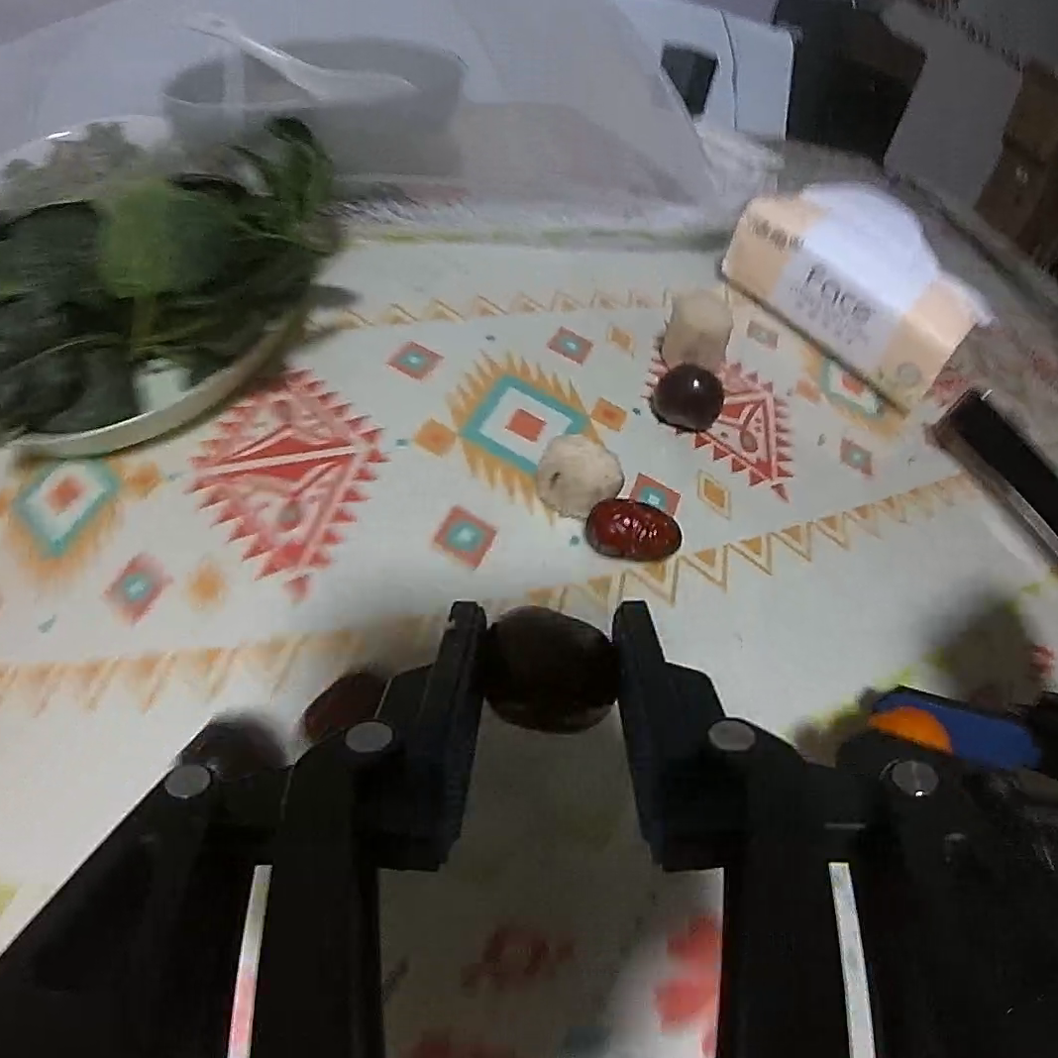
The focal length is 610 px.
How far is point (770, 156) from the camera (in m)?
0.47
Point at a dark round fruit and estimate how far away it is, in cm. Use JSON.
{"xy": [355, 695], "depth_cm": 14.2}
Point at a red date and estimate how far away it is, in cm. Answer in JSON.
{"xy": [624, 530], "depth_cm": 19.2}
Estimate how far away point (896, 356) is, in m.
0.27
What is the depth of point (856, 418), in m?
0.28
